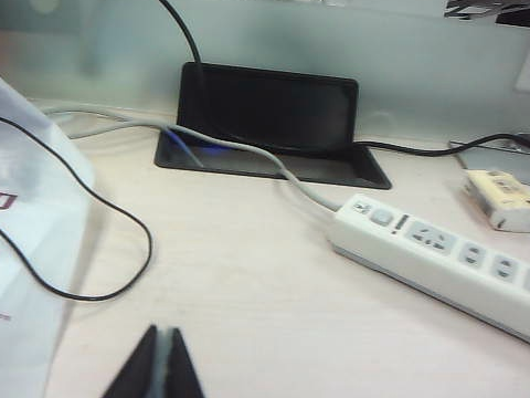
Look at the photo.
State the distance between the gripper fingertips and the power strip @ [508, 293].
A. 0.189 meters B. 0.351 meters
B. 0.351 meters

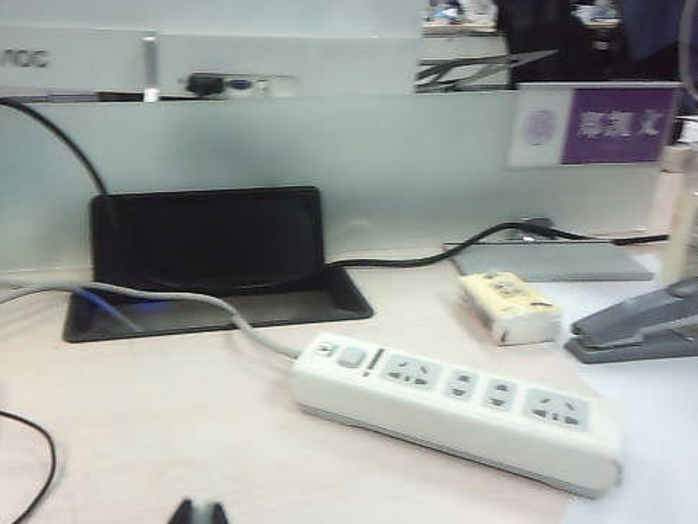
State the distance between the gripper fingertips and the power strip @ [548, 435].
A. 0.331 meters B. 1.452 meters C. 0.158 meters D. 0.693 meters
A. 0.331 meters

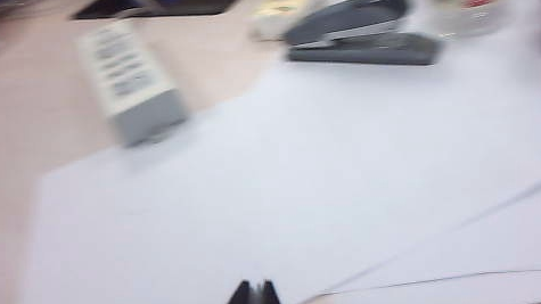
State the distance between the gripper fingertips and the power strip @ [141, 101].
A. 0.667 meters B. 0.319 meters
B. 0.319 meters

